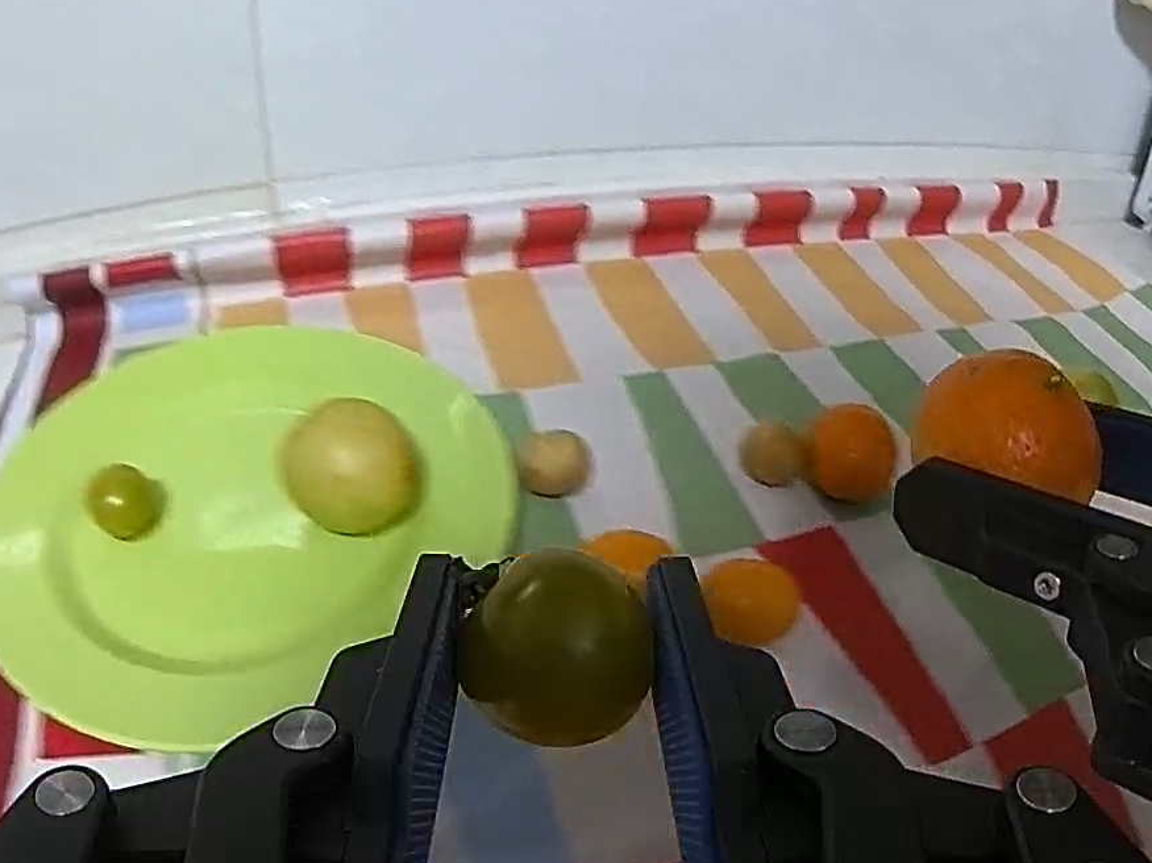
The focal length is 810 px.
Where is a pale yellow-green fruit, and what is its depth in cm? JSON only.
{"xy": [348, 465], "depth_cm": 27.4}
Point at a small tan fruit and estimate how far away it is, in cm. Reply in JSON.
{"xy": [553, 461], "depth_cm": 31.3}
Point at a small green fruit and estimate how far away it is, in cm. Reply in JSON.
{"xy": [121, 501], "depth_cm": 27.4}
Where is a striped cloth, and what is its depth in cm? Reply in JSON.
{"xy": [827, 666], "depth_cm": 25.9}
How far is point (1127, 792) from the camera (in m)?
0.203
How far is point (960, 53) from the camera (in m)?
0.488
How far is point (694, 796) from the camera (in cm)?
7.6
